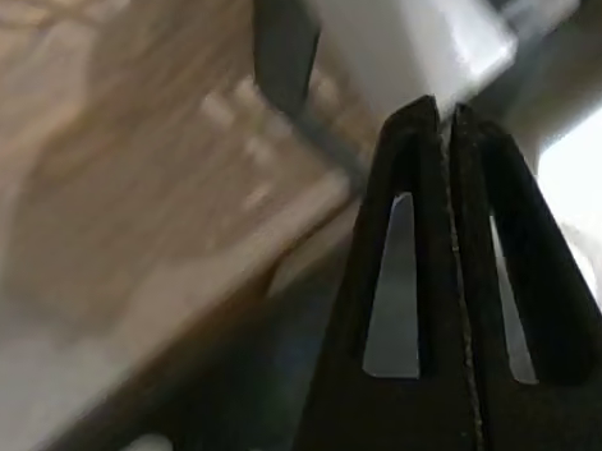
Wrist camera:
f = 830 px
The distance from the camera to the surface at (537, 93) is 196 mm.
From the lens, the surface at (108, 193) is about 880 mm away.
When the surface at (147, 139) and the surface at (154, 314) are compared by distance to the camera, the closer is the surface at (147, 139).
Of the surface at (600, 244) and the surface at (215, 239), the one farther from the camera is the surface at (215, 239).
The image puts the surface at (201, 58) at a depth of 788 mm.
The real-world distance between the surface at (537, 93) and the surface at (600, 244) is approximately 40 mm.
